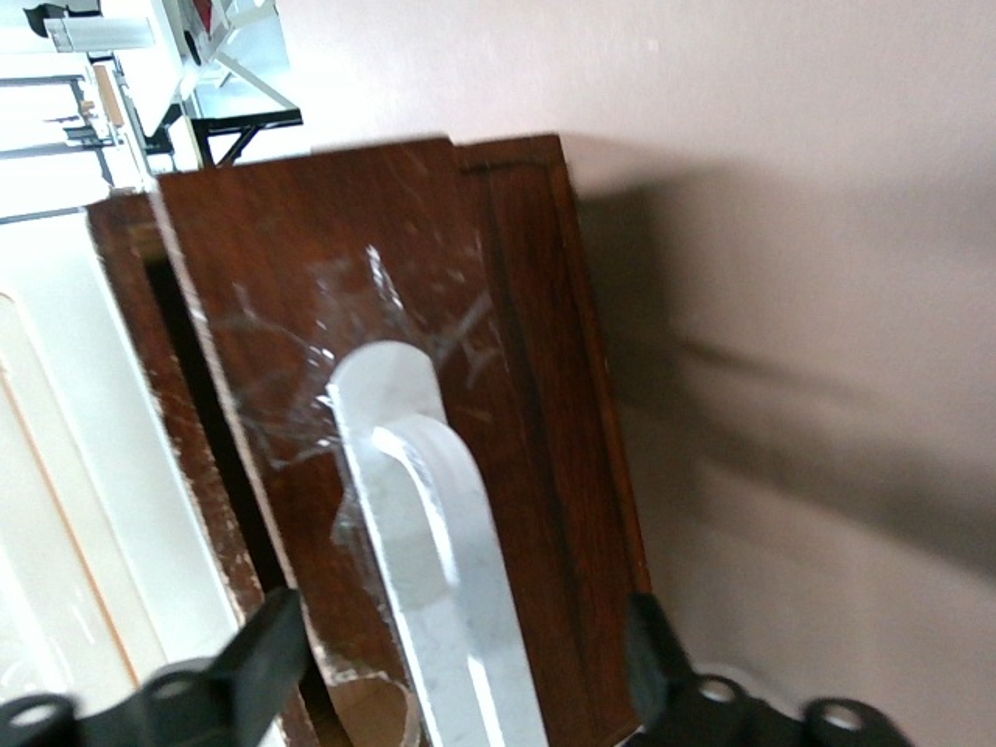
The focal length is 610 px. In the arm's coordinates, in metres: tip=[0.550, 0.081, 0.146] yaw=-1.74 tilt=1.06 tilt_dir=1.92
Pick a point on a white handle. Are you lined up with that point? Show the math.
White handle: at (416, 478)
Going straight down, the gripper lands at: (458, 574)
Error right in the picture ≈ -0.019 m
Error up in the picture ≈ 0.021 m
Picture right, in the arm's axes = (cos(yaw), sin(yaw)) = (cos(-1.74), sin(-1.74)) = (-0.168, -0.986)
Picture up, in the arm's axes = (-sin(yaw), cos(yaw)) = (0.986, -0.168)
Move = error right · picture right + error up · picture up = -0.019 · (-0.168, -0.986) + 0.021 · (0.986, -0.168) = (0.024, 0.015) m
Target = tip + move = (0.550, 0.081) + (0.024, 0.015) = (0.574, 0.096) m
Length of the move = √(0.024² + 0.015²) = 0.028 m
Lined up (within 0.02 m)? 0.028 ≥ 0.02, so no
